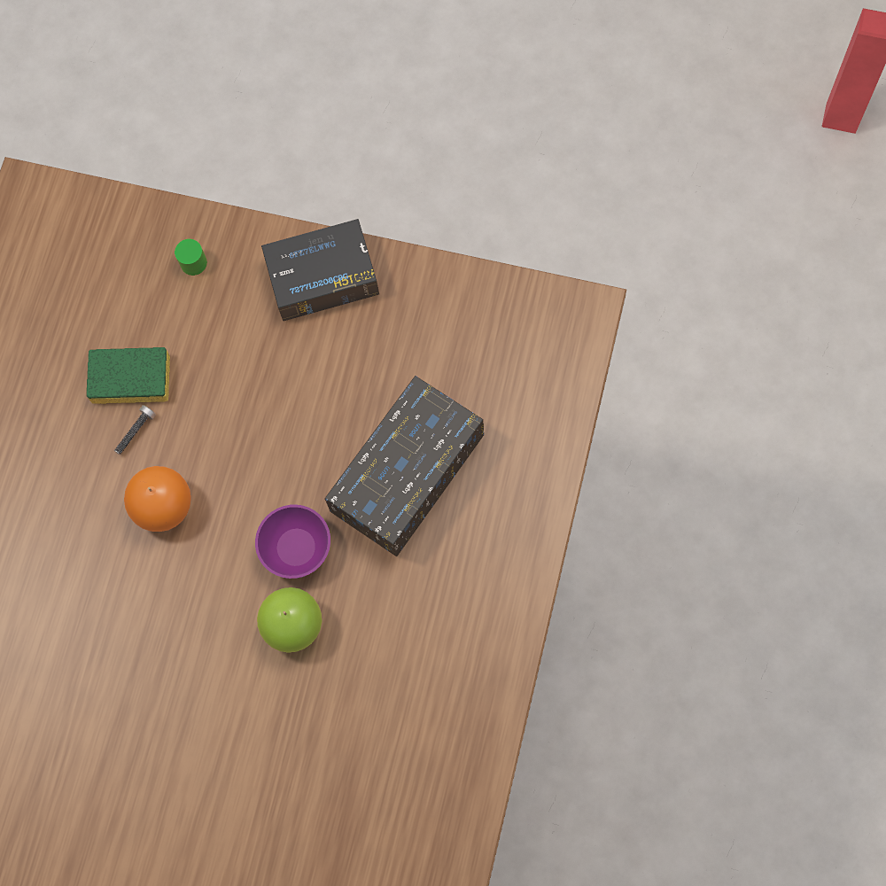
Prompt: What is the Euclidean distance between the box at [320, 269] and the bolt at [135, 428] in m?
Response: 0.28 m.

Prompt: For this image, determine the depth of the cylinder at [190, 257]. (Unit: m)
Response: 1.86 m.

Prompt: checking depth order, pixel [625, 794] or the bolt at [135, 428] nearer the camera?
Response: The bolt at [135, 428].

Prompt: What's the camera depth reading for the box at [320, 269] in m?
Response: 1.84 m.

Prompt: Camera distance of pixel [292, 291] in m?
Response: 1.83 m.

Prompt: Could you work out the distance between pixel [251, 82] and the cylinder at [190, 257] in m?
Response: 1.22 m.

